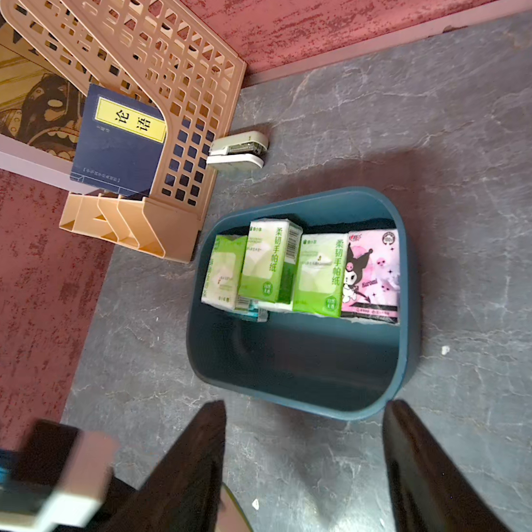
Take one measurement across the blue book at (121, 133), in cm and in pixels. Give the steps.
Real size ≈ 12.9 cm
Endpoints: (105, 189), (132, 98)
Apparent size = √((132 − 105)² + (189 − 98)²) = 95 px
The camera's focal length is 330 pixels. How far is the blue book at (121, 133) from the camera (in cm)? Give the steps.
Depth = focal length × real size / apparent size = 330 × 12.9 / 95 = 44.8 cm
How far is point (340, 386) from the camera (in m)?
0.295
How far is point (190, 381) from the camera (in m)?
0.431
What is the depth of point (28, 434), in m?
0.165
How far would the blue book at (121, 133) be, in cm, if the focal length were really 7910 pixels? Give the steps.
Depth = focal length × real size / apparent size = 7910 × 12.9 / 95 = 1074.1 cm
